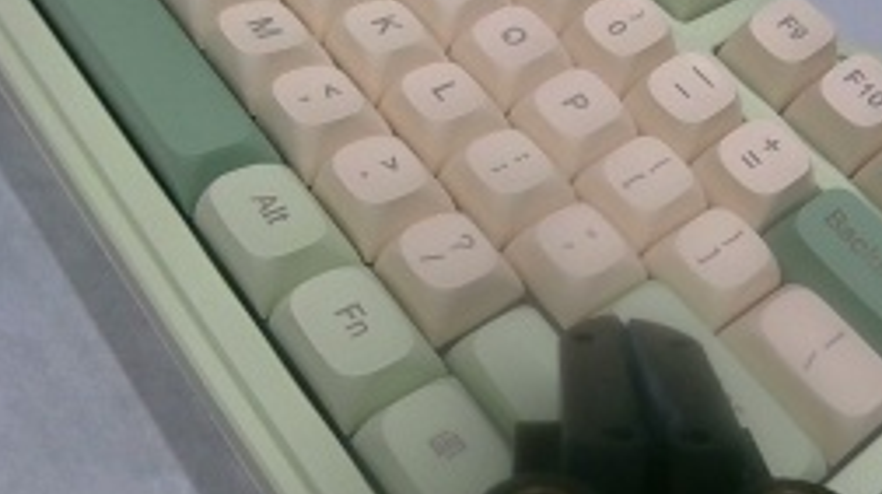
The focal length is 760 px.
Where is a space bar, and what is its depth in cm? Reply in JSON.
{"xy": [180, 113], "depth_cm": 12.3}
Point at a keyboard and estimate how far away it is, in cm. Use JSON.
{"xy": [414, 152], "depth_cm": 13.2}
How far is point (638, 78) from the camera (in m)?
0.141
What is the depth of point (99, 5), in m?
0.131
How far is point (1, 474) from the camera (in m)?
0.118
